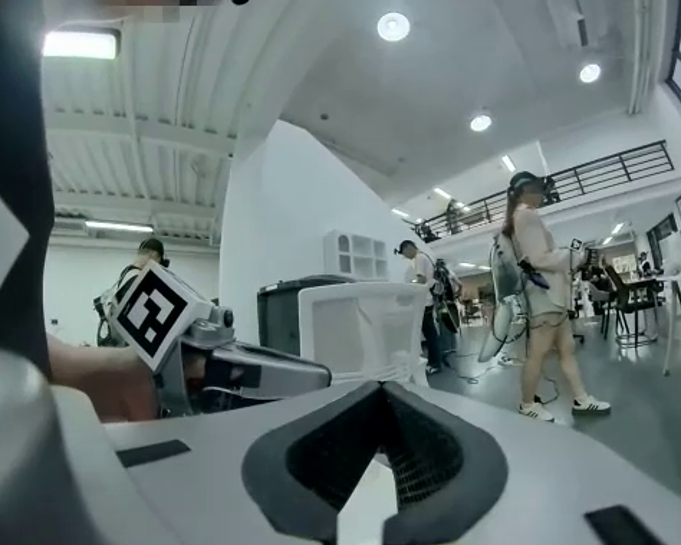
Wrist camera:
[request] Which is closest to the camera between the spot at 351,342 and the spot at 561,222?
[reply] The spot at 351,342
[request] Ranking the spot at 285,217 and the spot at 242,285 by distance from the camera, which comes out farther?
[reply] The spot at 285,217
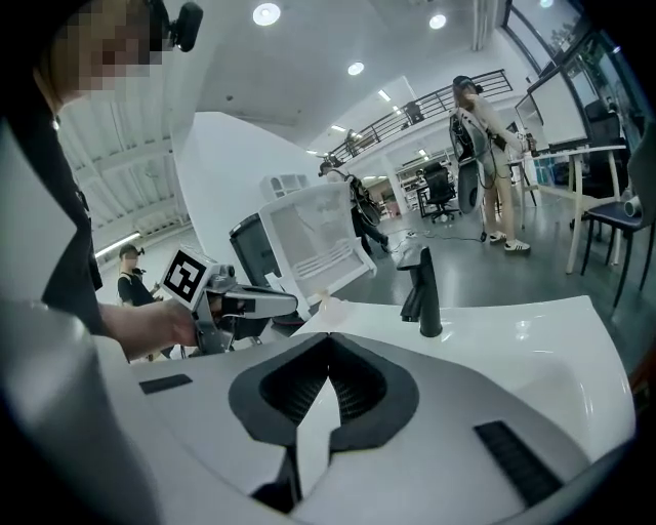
[request] Which is closest to the camera between the spot at 271,238 and the spot at 397,145?
[reply] The spot at 271,238
[request] Ranking the spot at 435,136 and the spot at 242,213 by distance from the camera, which comes out farther?
[reply] The spot at 435,136
